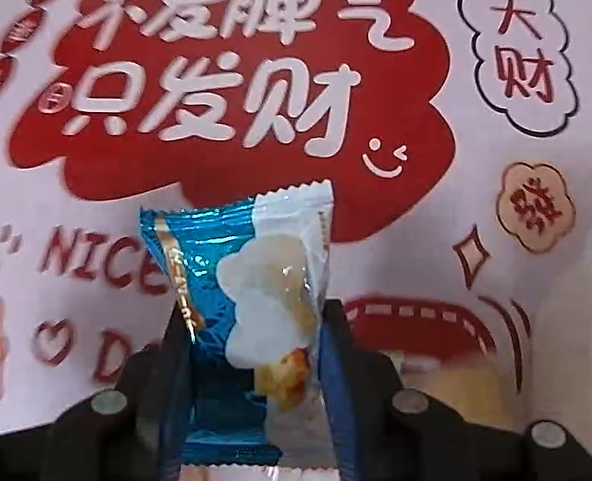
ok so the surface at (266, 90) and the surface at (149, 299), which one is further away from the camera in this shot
It would be the surface at (266, 90).
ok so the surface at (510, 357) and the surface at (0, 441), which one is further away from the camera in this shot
It would be the surface at (510, 357).
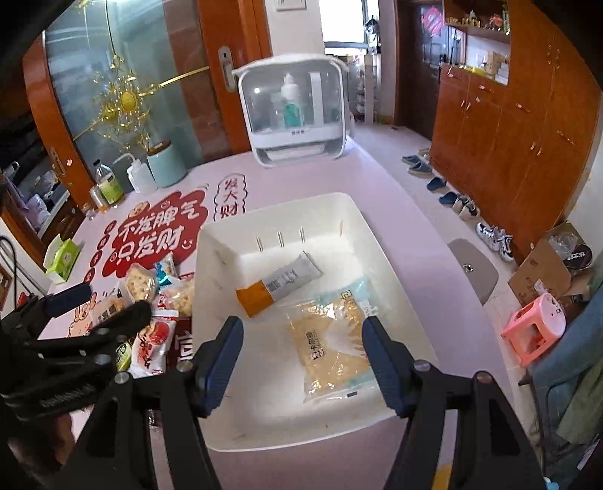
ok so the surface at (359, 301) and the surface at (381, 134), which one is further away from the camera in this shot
It would be the surface at (381, 134).
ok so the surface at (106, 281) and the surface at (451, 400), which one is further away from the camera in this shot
It would be the surface at (106, 281).
